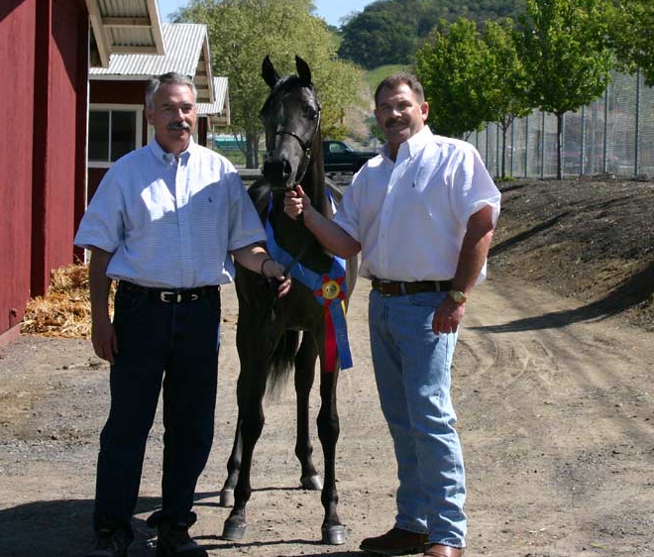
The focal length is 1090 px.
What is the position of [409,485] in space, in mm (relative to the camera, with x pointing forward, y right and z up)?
(5238, 398, -993)

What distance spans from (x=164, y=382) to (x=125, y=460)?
0.41 meters

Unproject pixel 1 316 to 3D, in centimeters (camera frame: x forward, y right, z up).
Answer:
(1109, -331, -39)

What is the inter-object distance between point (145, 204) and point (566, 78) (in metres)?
24.4

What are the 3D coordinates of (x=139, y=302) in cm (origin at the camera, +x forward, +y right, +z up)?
(489, -84, -11)

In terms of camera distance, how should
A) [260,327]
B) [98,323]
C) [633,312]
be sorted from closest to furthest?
[98,323]
[260,327]
[633,312]

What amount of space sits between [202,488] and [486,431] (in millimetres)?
2290

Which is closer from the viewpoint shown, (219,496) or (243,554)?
(243,554)

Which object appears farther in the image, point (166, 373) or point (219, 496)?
point (219, 496)

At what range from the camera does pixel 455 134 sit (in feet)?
142

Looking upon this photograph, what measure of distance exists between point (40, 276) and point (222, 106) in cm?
2140

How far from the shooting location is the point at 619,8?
19064 mm

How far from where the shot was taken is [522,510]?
5.89 metres

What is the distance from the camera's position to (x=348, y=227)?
5.32 m

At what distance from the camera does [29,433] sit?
303 inches

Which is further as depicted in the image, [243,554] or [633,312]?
[633,312]

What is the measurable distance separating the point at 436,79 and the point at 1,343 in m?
34.2

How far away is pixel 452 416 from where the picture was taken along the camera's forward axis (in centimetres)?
497

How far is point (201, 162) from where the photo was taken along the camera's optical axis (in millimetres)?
5089

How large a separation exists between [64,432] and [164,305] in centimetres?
322

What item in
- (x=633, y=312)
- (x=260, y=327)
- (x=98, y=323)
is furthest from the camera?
(x=633, y=312)

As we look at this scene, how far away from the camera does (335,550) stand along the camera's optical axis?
5332mm

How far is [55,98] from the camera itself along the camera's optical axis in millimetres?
13954
